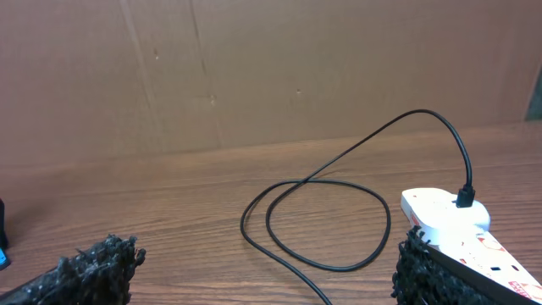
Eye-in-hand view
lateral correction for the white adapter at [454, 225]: Right
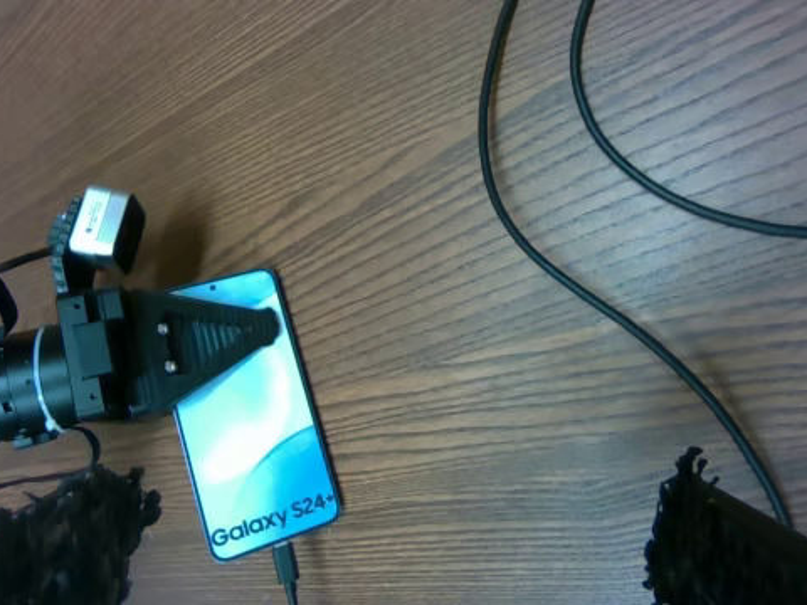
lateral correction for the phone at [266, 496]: Left
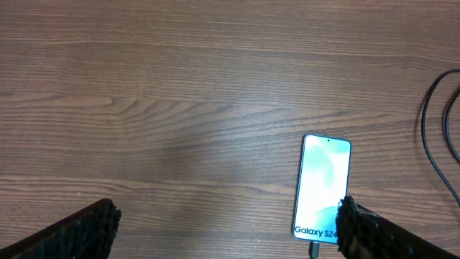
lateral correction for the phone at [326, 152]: Right
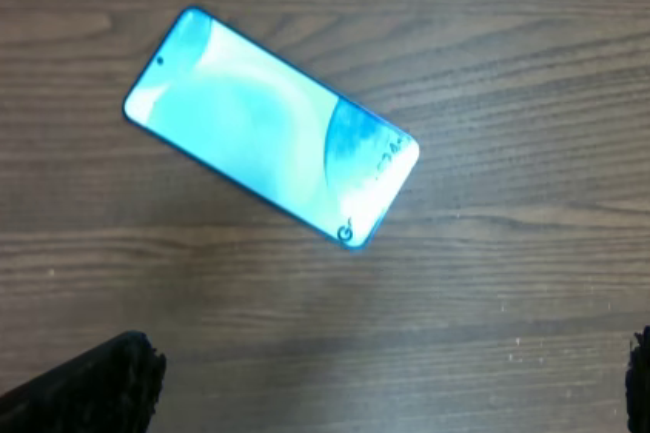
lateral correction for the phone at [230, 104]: Left
